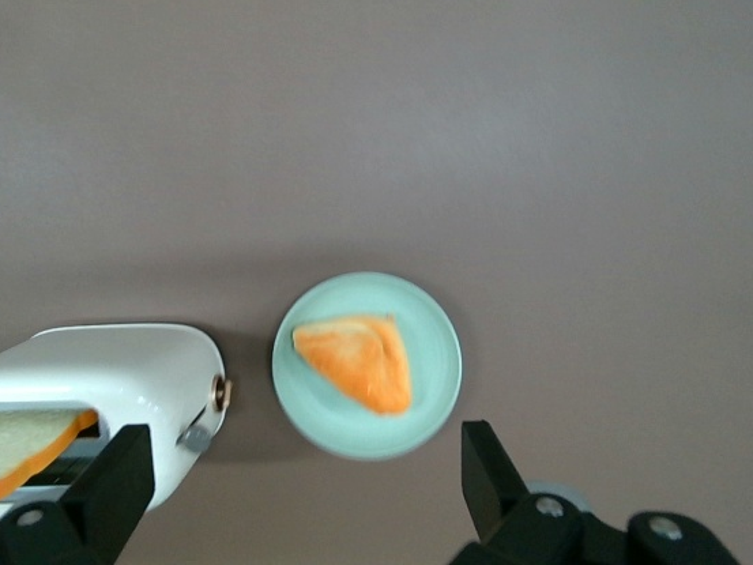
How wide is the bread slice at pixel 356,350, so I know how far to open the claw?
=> 91 mm.
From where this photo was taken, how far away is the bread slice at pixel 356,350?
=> 530 mm.
